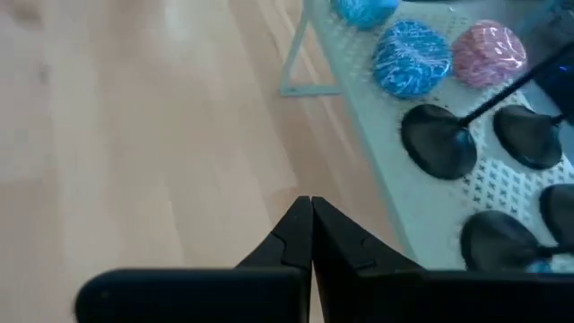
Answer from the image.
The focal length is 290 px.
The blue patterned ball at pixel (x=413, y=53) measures 65 mm across.
